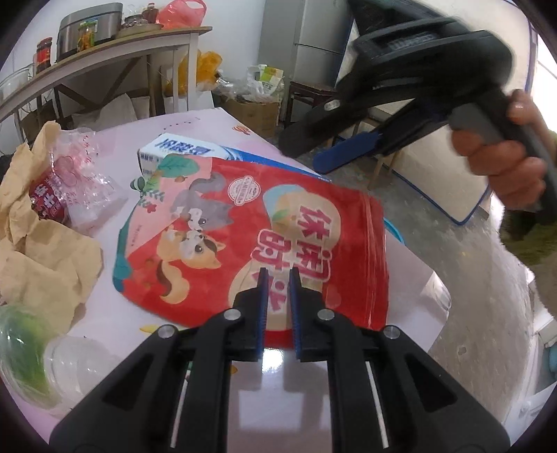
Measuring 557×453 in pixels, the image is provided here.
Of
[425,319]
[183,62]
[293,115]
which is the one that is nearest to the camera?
[425,319]

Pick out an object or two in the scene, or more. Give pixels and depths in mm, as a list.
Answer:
- red snack bag (264, 237): 145 mm
- pink table (195, 122): 385 mm

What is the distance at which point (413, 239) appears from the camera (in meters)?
0.94

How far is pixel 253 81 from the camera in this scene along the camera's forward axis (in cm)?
130.1

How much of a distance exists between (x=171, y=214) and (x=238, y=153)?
0.325 ft

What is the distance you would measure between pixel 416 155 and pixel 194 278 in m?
1.58

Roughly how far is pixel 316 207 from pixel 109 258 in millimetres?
183

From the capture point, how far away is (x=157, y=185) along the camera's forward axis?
15.3 centimetres

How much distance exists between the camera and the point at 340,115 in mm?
99

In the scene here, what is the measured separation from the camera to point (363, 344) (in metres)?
0.07

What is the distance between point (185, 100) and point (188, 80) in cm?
87.9

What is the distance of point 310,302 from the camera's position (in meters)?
0.09

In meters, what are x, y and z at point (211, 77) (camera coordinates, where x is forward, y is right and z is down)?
(1.390, -0.566, -1.179)

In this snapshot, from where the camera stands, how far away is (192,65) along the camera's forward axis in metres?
0.55

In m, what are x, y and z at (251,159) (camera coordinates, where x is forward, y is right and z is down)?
(0.202, -0.029, -0.062)

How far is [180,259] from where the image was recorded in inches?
5.01

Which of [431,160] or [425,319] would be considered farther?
[431,160]
